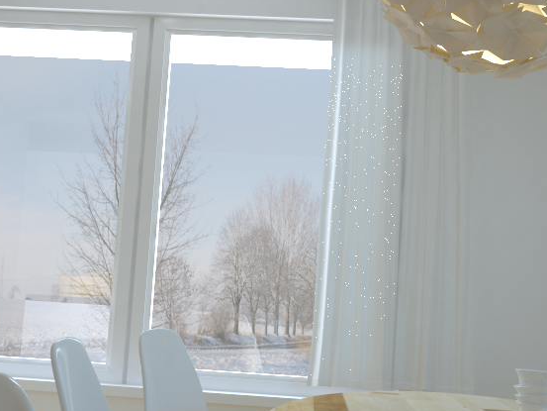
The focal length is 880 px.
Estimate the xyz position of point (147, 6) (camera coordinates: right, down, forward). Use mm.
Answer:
(-658, -1041, 4559)

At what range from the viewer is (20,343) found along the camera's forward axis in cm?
449

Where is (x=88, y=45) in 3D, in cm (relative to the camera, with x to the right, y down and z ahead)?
(-99, -86, 464)

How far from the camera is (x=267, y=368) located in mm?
4420

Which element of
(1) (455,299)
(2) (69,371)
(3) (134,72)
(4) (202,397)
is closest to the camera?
(2) (69,371)

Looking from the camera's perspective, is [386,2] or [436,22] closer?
[436,22]

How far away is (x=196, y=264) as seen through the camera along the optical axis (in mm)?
4495

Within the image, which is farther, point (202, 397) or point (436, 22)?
point (202, 397)

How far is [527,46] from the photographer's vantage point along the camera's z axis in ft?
6.57

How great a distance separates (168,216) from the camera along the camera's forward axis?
4.53 m

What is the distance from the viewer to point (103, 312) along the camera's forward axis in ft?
14.7

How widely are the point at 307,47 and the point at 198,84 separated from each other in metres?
0.61

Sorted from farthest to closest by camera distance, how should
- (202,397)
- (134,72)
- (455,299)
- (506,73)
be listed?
1. (134,72)
2. (455,299)
3. (202,397)
4. (506,73)

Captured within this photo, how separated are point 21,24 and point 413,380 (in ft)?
9.02

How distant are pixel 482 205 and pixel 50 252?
2.21 meters

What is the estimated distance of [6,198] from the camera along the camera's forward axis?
15.0 ft

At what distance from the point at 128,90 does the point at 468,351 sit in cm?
217

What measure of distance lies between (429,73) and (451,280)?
1034 millimetres

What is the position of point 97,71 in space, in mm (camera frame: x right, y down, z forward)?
(-936, -710, 4626)

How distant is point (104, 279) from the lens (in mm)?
4505

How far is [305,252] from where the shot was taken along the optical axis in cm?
448

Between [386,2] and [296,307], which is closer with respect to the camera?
[386,2]

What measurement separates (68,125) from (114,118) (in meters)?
0.24
